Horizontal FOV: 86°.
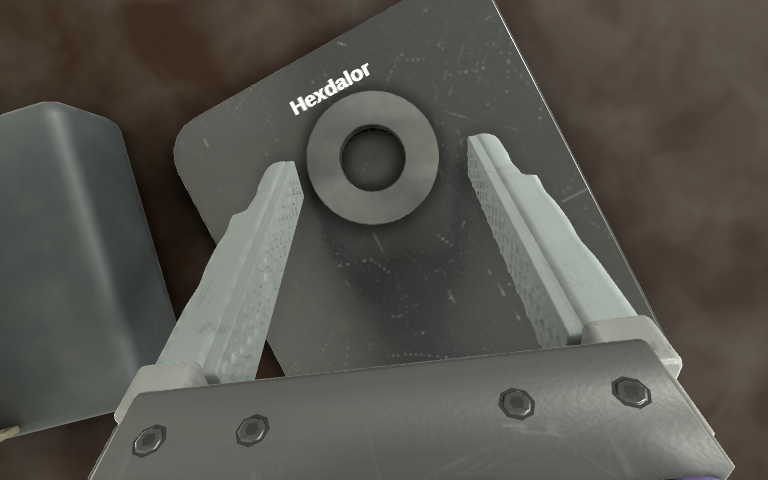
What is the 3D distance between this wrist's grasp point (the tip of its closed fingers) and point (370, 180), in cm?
2.9

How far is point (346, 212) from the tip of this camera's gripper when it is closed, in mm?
32

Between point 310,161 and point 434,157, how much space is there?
56mm

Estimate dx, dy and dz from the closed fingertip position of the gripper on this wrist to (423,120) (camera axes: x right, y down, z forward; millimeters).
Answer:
(18, -24, 18)

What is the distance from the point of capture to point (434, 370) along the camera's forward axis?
0.062m

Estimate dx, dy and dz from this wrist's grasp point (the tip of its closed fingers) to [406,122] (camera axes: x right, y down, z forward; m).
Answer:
(0.011, -0.023, 0.019)

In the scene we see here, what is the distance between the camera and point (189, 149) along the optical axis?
0.198 m

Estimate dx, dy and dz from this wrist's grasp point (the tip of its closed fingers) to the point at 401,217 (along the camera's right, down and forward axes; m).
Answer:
(0.009, 0.019, 0.021)

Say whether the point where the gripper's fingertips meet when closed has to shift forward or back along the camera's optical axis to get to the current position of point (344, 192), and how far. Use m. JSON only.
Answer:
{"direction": "forward", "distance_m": 0.022}

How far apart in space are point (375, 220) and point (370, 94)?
56 mm

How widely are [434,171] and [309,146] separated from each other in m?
0.058

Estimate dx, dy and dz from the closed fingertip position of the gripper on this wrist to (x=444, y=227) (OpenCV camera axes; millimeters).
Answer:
(29, 23, 28)

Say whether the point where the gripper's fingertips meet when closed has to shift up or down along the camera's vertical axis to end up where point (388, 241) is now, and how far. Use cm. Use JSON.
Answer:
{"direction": "down", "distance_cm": 3.0}

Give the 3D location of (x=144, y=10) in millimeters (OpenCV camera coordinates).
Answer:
(-124, -119, 214)

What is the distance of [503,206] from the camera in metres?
0.116

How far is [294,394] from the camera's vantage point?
6.2 cm

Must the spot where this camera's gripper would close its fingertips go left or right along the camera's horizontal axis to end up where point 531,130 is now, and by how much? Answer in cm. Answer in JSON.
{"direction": "right", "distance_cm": 6.8}

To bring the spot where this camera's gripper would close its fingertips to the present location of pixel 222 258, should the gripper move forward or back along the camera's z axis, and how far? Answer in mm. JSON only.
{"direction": "back", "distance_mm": 54}

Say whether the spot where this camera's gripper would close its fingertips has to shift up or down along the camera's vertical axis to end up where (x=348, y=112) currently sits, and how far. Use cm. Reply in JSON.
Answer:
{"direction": "up", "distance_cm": 2.8}

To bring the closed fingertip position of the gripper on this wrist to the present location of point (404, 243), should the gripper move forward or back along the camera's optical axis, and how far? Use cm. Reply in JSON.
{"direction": "forward", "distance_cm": 2.9}
